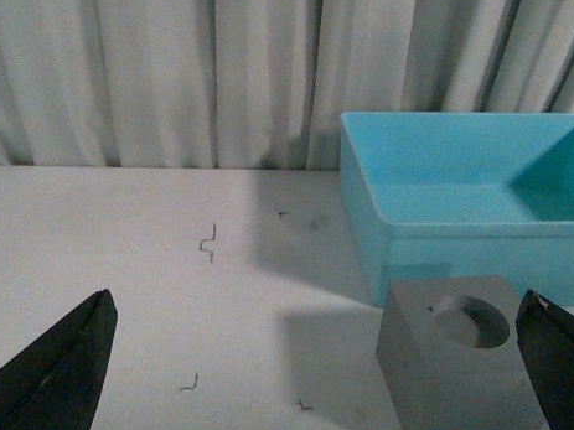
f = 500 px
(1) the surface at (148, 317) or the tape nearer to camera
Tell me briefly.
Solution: I can't spot any tape.
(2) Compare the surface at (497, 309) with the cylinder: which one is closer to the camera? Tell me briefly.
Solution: No cylinder in view, so I can't say.
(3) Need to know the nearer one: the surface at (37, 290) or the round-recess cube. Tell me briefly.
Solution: Pretty sure it's the round-recess cube.
